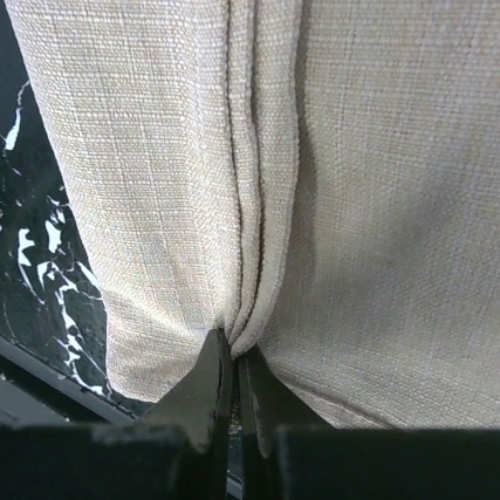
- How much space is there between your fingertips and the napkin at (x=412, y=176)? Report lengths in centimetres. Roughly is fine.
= 8
